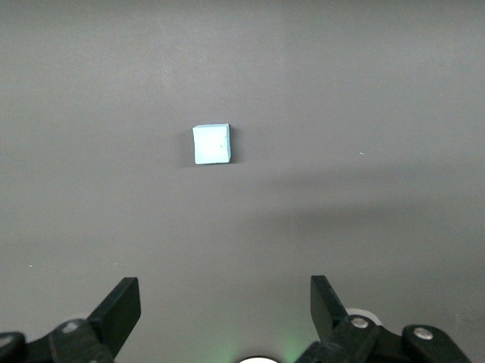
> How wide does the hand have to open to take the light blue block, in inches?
Approximately 2.3 inches.
